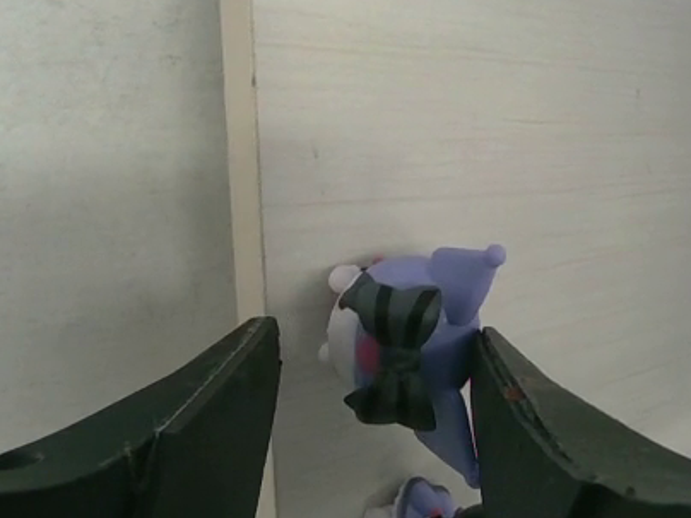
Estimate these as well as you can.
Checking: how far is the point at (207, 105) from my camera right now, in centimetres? approximately 21.1 centimetres
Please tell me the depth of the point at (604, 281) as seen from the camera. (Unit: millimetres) approximately 231 millimetres
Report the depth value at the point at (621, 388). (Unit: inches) approximately 9.6 inches
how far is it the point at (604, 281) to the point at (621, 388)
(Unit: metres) approximately 0.044 metres
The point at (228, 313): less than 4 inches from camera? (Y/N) N
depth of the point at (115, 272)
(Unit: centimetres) approximately 20.2 centimetres
